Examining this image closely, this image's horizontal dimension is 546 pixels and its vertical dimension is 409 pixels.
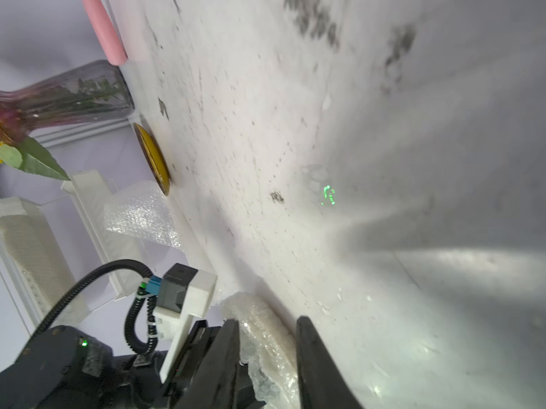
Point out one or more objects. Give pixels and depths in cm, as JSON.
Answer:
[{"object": "yellow patterned plate", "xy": [154, 159], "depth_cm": 42.8}, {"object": "loose bubble wrap sheet", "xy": [139, 216], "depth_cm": 59.2}]

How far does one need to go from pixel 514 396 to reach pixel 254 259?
17.6 centimetres

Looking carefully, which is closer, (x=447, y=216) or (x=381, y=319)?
(x=447, y=216)

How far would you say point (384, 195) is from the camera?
0.077 m

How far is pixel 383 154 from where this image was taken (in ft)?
0.237

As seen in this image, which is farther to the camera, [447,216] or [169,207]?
[169,207]

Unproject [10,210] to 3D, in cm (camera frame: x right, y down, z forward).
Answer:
(-62.3, 1.4, 52.0)

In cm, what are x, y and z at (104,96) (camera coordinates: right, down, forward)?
(-33.5, -20.0, 44.1)

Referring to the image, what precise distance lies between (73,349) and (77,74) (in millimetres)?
460

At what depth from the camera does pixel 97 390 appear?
8.19 inches

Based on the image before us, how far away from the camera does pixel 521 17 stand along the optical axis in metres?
0.042

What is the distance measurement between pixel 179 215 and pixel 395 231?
0.581 m

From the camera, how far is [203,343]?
22.6 cm

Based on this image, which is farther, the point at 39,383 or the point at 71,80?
the point at 71,80

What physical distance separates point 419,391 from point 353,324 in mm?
34

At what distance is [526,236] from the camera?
54 millimetres

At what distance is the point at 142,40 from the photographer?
235 mm

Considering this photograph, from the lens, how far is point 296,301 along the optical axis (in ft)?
0.579
